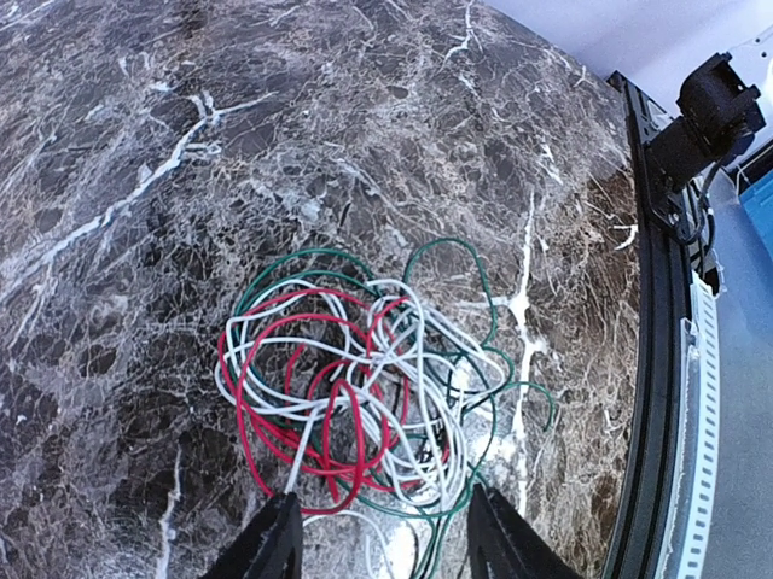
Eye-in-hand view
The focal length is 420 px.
How far left or right of the fingertips is the black rail at [657, 362]? A rough figure will do. In the left-right direction, the black rail at [657, 362] is displaced from the claw by 0.21 metres to the right.
Distance from the jaw tips to the black rail at [657, 362] along the approach axis? A rough figure will do. The gripper's remaining advance to be level with the black rail at [657, 362] is 0.16 metres.
